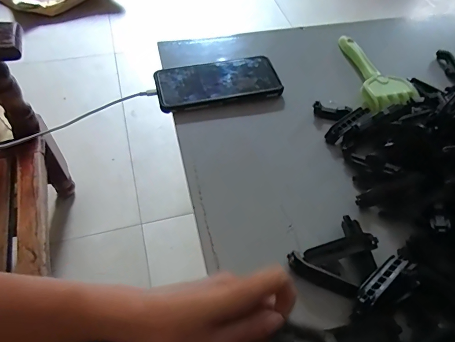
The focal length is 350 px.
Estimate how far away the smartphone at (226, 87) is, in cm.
48.5
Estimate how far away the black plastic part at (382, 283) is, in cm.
32.3
